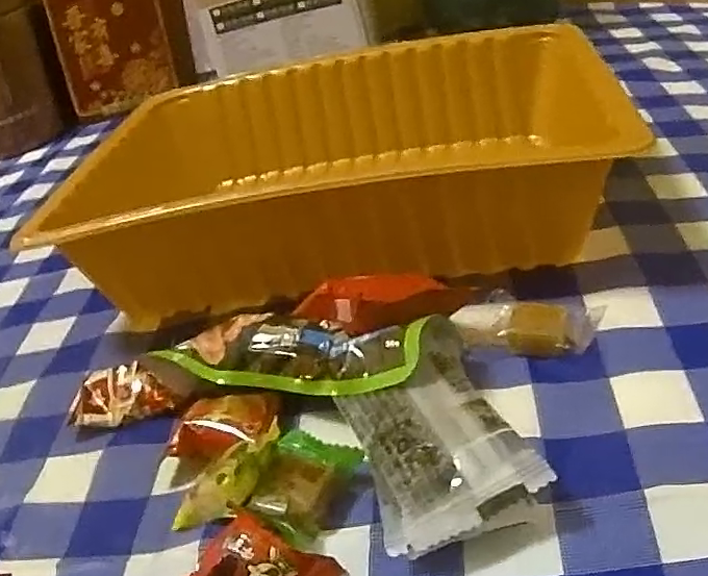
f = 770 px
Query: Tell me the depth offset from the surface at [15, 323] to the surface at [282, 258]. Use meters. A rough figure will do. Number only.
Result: -0.07
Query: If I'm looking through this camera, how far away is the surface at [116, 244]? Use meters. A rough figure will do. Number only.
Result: 0.33
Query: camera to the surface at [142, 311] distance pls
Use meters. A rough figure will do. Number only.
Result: 0.36
